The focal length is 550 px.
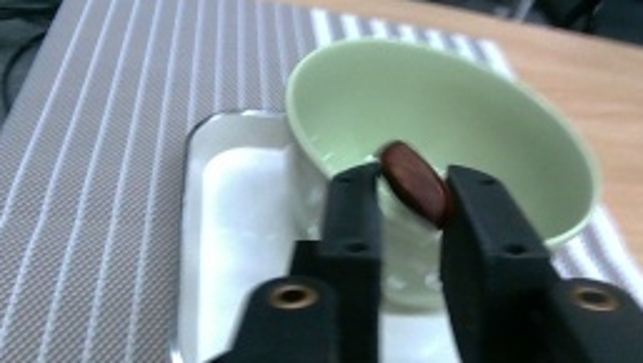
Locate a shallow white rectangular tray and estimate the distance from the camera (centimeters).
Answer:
(231,234), 22.7 centimeters

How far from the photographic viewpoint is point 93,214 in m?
0.22

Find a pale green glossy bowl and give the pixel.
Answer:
(506, 131)

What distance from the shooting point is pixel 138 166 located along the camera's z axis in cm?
24.5

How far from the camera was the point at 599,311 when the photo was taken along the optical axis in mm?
65

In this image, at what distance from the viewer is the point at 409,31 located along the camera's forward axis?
0.41m

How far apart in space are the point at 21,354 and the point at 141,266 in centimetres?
4.8

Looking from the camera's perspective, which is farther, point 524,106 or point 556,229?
point 524,106

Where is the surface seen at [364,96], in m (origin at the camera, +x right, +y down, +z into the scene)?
(0.019, -0.037, 0.240)

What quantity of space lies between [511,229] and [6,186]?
20.8cm

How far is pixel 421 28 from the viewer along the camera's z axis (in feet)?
1.38

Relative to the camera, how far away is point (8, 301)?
0.19m

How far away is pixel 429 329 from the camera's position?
211 mm

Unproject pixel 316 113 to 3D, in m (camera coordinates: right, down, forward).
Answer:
(-0.002, -0.028, 0.226)

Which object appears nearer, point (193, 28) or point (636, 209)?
point (636, 209)

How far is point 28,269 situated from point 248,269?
77 millimetres

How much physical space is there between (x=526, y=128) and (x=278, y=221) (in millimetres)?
114

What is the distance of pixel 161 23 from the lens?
338 millimetres

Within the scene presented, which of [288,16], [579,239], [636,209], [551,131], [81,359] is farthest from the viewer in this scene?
[288,16]
